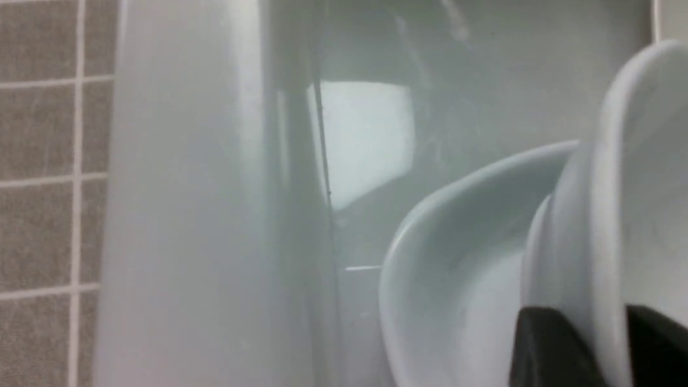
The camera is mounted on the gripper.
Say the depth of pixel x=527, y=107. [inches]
10.4
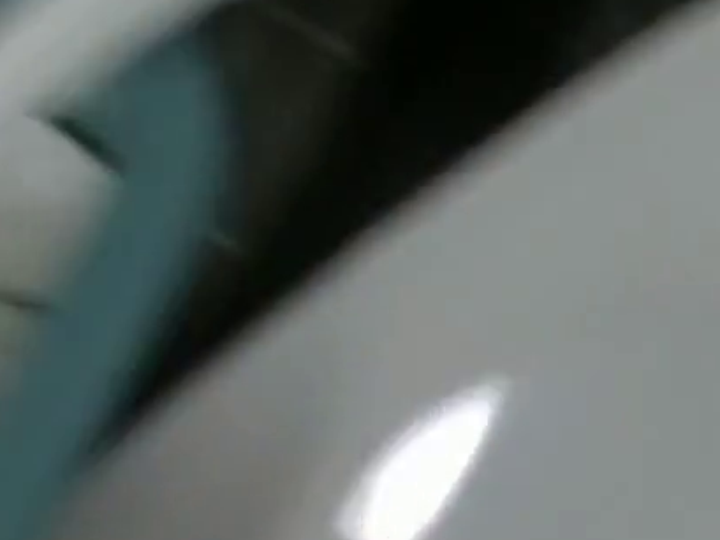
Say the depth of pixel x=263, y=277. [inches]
13.3
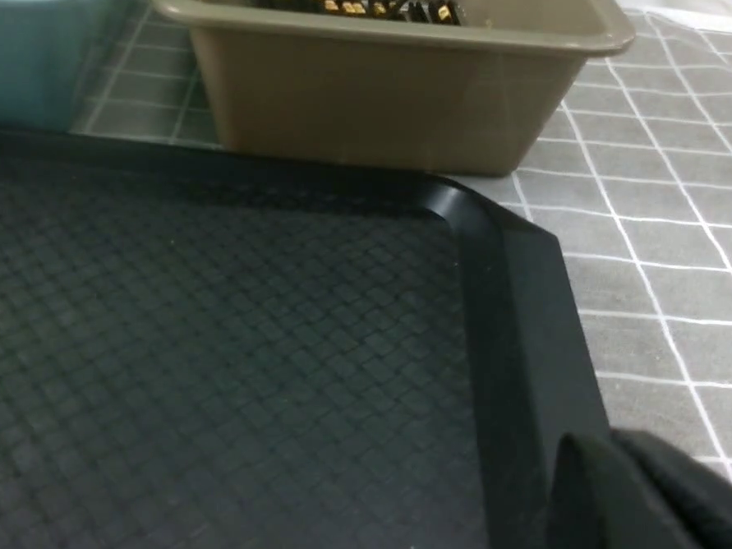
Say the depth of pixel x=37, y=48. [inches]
14.2
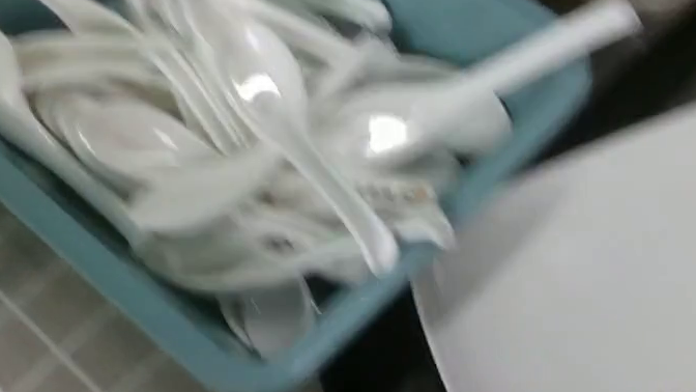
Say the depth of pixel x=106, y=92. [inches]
19.0
